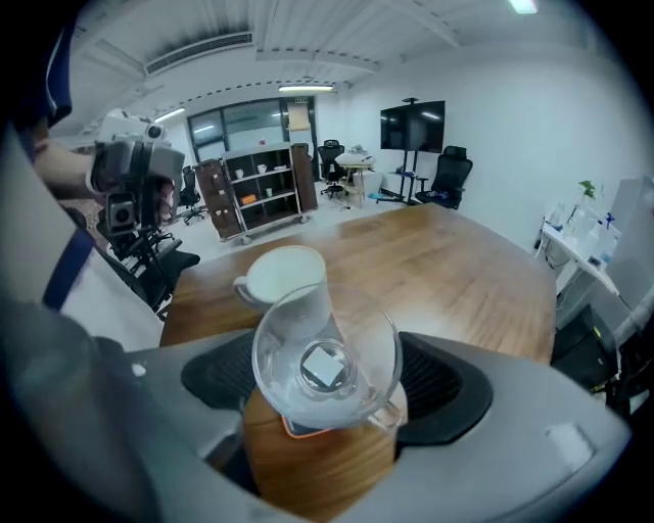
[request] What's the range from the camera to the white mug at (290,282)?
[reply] approx. 134 mm
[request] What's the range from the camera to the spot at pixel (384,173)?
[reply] approx. 2763 mm
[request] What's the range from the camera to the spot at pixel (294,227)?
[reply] approx. 1988 mm
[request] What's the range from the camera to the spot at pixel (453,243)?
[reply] approx. 323 mm
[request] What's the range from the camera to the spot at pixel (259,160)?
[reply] approx. 1497 mm
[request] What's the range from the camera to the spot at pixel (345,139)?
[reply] approx. 3299 mm
